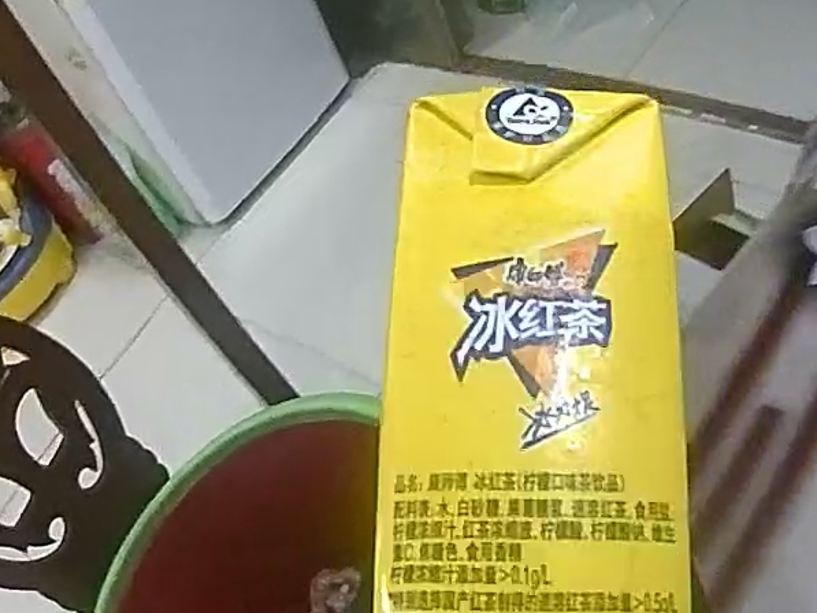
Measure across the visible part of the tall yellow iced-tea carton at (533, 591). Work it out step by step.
Actual span ≈ 3.6 cm
Endpoints: (375, 590), (695, 594)
Span in pixels = sqrt((695 - 375)^2 + (594 - 590)^2) = 320 px
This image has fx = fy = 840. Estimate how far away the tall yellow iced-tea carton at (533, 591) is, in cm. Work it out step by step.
Distance = focal length * actual span / span in pixels = 840 * 3.6 / 320 = 9.4 cm
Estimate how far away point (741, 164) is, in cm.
140.3
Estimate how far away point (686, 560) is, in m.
0.092
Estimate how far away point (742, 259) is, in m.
0.363
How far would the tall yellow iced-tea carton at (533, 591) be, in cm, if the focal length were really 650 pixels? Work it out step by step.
Distance = focal length * actual span / span in pixels = 650 * 3.6 / 320 = 7.3 cm
